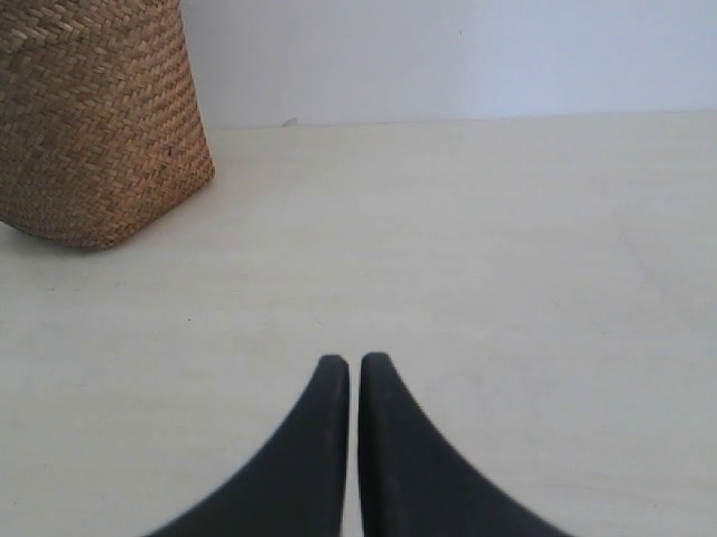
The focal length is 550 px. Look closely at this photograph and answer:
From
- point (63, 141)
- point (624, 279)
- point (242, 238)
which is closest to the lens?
point (624, 279)

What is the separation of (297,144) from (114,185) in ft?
0.804

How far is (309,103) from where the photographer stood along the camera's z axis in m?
0.695

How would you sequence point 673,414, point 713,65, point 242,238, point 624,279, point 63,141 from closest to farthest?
point 673,414 < point 624,279 < point 63,141 < point 242,238 < point 713,65

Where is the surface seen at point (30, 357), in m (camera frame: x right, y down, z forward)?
(-0.236, 0.082, 0.405)

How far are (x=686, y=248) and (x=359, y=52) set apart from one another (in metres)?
0.402

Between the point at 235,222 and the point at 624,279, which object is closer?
the point at 624,279

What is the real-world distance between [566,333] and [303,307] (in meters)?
0.187

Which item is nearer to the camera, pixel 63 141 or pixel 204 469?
pixel 204 469

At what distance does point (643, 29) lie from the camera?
581 millimetres

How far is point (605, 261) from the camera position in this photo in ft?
1.395

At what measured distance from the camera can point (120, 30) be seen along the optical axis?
0.437 m

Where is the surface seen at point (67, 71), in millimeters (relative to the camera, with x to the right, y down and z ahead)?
(-219, -133, 425)

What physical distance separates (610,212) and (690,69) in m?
0.242

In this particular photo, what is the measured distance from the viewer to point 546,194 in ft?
1.694

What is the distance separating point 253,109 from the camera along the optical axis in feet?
2.336

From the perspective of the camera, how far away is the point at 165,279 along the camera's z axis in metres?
0.470

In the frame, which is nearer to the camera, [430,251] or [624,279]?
[624,279]

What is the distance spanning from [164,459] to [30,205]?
0.951 ft

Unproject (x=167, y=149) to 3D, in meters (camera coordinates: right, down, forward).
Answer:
(-0.175, -0.089, 0.515)

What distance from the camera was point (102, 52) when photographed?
43.3cm

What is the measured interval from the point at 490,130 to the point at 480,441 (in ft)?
1.401

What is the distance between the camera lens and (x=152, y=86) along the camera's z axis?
483 mm
